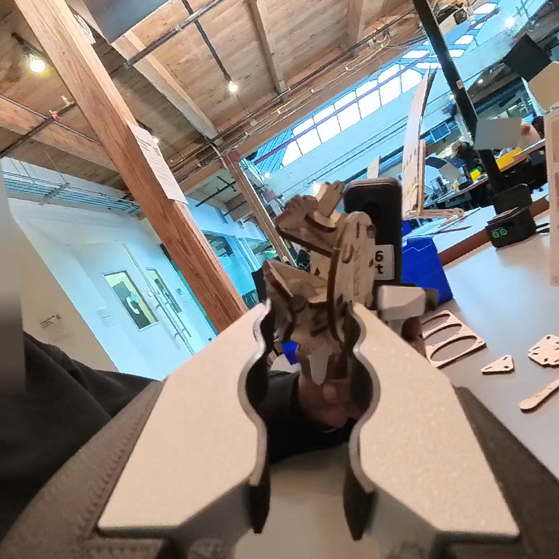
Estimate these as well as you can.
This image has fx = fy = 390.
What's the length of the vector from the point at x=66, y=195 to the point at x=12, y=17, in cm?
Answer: 194.8 centimetres
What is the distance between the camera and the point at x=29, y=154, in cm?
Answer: 450.0 centimetres
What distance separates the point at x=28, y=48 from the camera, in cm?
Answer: 346.8 centimetres
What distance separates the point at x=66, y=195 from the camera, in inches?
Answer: 191.0 inches
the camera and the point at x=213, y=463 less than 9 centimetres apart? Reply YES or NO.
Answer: YES
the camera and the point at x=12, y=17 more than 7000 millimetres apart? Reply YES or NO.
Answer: NO
